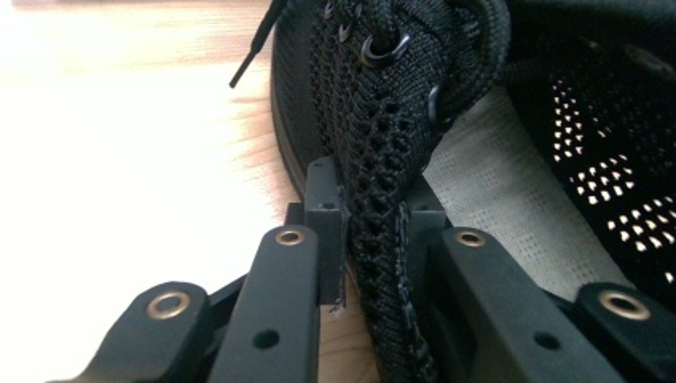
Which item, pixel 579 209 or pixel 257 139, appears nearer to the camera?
pixel 257 139

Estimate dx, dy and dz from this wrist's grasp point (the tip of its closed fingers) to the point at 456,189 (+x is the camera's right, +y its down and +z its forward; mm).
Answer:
(49, -3, 61)

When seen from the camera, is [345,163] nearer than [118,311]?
Yes

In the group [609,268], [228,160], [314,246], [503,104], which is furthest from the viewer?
[503,104]

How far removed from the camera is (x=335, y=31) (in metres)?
0.102

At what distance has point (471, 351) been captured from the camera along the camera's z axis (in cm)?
6.3

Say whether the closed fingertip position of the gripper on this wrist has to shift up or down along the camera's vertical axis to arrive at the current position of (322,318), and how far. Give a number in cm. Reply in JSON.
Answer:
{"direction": "down", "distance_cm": 4.5}

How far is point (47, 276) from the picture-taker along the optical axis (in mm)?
113

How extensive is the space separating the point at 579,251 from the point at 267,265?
172mm

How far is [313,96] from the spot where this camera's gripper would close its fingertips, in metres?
0.040

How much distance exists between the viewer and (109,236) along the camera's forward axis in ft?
0.406

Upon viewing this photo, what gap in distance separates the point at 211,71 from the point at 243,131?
0.128ft

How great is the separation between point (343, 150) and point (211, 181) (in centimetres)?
7.4

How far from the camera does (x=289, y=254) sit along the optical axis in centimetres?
7.0

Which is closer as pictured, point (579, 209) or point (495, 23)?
point (495, 23)

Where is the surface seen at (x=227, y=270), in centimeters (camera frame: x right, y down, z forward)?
(-4.1, 2.9, 12.9)

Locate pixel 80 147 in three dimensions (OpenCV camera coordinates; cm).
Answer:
(-10.2, -1.8, 13.6)

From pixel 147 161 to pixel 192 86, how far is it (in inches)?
1.75

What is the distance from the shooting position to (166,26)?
176 mm

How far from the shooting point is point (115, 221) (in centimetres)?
12.7

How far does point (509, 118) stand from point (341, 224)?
165 millimetres

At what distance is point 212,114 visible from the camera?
6.24 inches

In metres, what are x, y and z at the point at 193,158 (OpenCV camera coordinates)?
(-0.061, -0.014, 0.146)

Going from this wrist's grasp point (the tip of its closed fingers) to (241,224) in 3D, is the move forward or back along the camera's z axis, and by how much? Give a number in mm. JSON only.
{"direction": "forward", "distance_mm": 26}

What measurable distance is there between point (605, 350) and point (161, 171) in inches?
5.75

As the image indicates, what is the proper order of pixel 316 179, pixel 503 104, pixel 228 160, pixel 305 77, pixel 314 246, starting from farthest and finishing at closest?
1. pixel 503 104
2. pixel 228 160
3. pixel 305 77
4. pixel 316 179
5. pixel 314 246

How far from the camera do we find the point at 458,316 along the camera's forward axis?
2.69 inches
